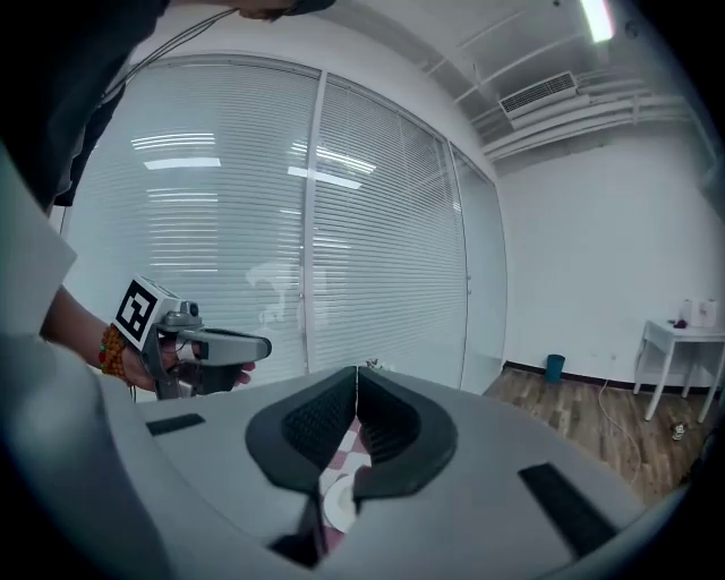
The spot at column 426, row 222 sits 37 in from the camera.
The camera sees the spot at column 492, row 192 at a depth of 64 in.
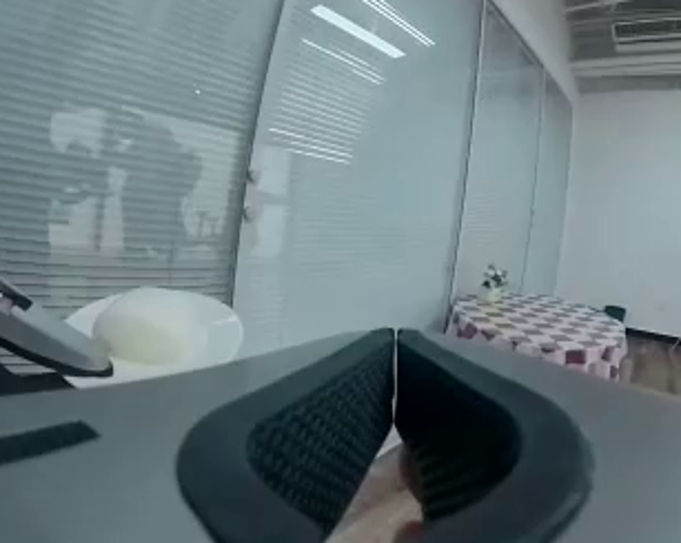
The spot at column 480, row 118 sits 60 in from the camera.
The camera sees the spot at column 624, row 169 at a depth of 104 in.
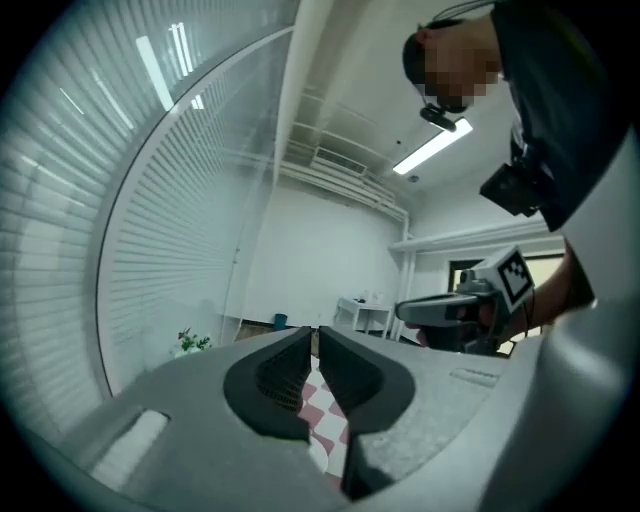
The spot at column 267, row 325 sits 98 in from the camera.
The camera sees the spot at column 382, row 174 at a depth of 105 in.
